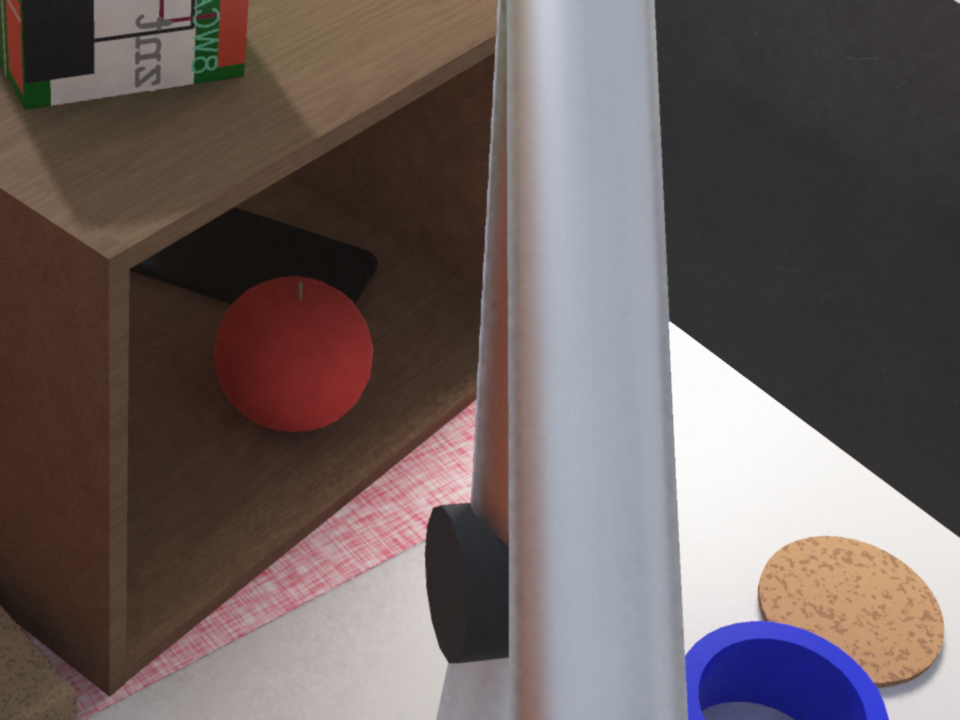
Could you tell me how far apart the spot at (255,572) and the coaster seen at (855,604) really are?
30.2 cm

Depth reading at the coaster seen at (855,604)?
86.1 cm

Quick sanity check: the spot at (87,262) more than 30 cm out from the camera? (yes/no)
yes

Tell me the distance from the camera to the spot at (290,517).
84.1 cm

Checking: how far is the spot at (397,444) from my camera right now?
89.0 cm

